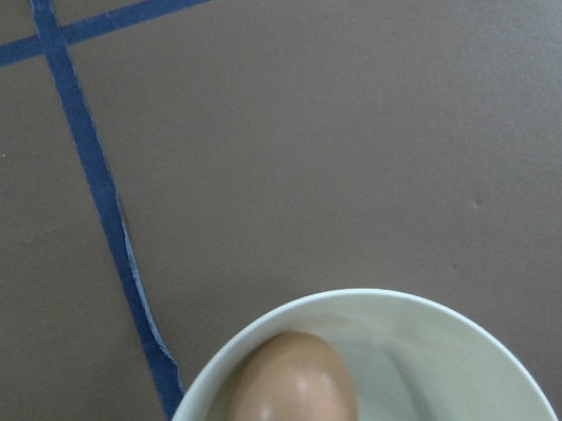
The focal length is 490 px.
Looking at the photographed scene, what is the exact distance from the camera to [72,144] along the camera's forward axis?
0.669ft

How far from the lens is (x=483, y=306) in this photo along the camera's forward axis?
19.9 cm

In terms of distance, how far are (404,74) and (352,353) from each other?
12.4 cm

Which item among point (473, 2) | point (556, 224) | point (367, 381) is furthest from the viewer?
point (473, 2)

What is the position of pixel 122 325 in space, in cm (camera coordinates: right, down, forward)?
(-6.0, 4.4, 18.9)

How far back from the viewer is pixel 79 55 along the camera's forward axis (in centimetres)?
21.3

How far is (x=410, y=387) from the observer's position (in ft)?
0.607

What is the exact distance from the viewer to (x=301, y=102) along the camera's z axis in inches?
8.45

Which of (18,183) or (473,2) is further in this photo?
(473,2)

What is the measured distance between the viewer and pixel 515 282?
0.202 meters

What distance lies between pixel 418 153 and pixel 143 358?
0.457ft

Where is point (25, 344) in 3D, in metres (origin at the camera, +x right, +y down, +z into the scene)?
(-0.095, 0.050, 0.185)

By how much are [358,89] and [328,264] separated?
8.0cm

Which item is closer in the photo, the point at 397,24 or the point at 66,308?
the point at 66,308

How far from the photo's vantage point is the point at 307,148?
0.210 meters

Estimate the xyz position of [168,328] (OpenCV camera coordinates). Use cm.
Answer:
(-4.3, 4.5, 19.0)

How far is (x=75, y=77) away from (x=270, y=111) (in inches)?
3.34

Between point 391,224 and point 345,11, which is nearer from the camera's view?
point 391,224

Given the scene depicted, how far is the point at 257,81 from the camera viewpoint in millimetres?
215

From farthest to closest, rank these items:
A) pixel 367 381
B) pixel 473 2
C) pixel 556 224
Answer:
pixel 473 2 > pixel 556 224 > pixel 367 381

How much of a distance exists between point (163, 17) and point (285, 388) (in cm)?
16.6

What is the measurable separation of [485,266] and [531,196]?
0.039 m

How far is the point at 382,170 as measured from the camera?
0.209 m
